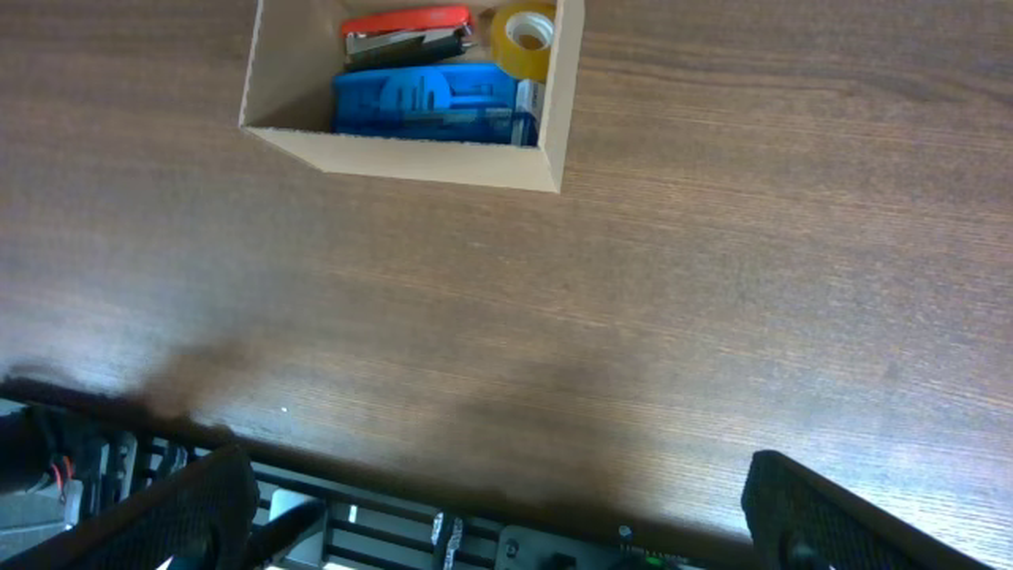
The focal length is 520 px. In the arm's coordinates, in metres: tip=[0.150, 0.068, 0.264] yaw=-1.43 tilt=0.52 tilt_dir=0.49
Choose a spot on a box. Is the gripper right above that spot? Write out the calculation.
Box: at (296, 53)
Spot straight below the gripper: (578, 354)
Offset right in the image ≈ -0.192 m
Offset up in the image ≈ 0.209 m
Image right, in the arm's axes = (cos(yaw), sin(yaw)) = (cos(-1.43), sin(-1.43)) = (0.140, -0.990)
Image up, in the arm's axes = (-sin(yaw), cos(yaw)) = (0.990, 0.140)
Move = offset right × image right + offset up × image up = -0.192 × (0.140, -0.990) + 0.209 × (0.990, 0.140) = (0.180, 0.219) m
Goal = tip + move = (0.150, 0.068) + (0.180, 0.219) = (0.330, 0.287) m
Distance to move = √(0.180² + 0.219²) = 0.283 m
Lined up (within 0.02 m)? 0.283 ≥ 0.02, so no
